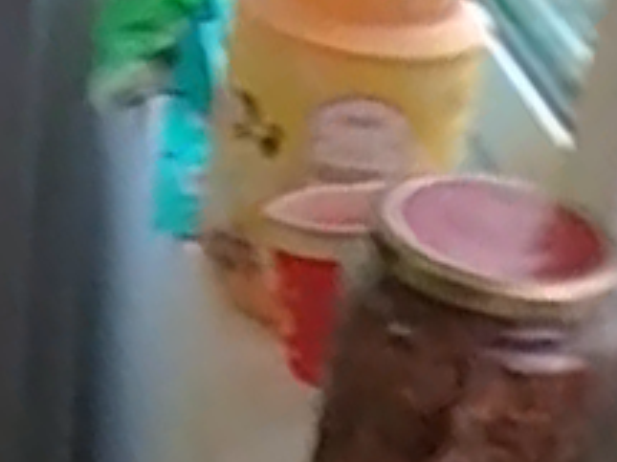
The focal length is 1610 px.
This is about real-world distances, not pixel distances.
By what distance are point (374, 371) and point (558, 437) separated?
2.43 inches

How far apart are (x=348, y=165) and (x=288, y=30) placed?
0.211 feet

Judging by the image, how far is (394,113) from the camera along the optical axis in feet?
2.108

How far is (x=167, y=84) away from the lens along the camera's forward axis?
2.868ft

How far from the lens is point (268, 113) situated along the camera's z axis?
0.645m

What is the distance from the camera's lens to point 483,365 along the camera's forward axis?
0.496 meters

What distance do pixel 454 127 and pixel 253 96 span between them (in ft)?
0.272

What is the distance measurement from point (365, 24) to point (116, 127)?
0.317m

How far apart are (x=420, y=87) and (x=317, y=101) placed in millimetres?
41

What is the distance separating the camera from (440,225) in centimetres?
54.4

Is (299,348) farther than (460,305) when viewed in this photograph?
Yes

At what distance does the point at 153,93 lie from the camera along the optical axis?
876 millimetres

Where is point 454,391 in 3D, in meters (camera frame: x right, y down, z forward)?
(0.045, 0.050, 0.502)

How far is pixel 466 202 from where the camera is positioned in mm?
550

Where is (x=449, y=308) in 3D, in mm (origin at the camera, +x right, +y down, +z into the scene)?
(43, 24, 498)

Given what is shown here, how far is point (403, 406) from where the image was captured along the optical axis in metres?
0.509

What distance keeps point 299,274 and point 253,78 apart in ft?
0.263

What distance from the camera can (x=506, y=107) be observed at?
81.1 centimetres

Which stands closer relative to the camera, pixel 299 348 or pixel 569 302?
pixel 569 302

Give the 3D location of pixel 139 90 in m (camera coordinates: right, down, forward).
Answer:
(-0.093, -0.077, 0.877)
